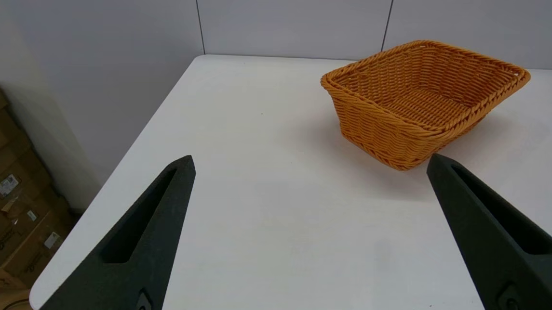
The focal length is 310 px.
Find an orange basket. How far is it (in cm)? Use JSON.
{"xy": [415, 94], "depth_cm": 58.9}
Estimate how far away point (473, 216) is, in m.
0.092
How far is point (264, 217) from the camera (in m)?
0.361
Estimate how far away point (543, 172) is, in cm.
44.0
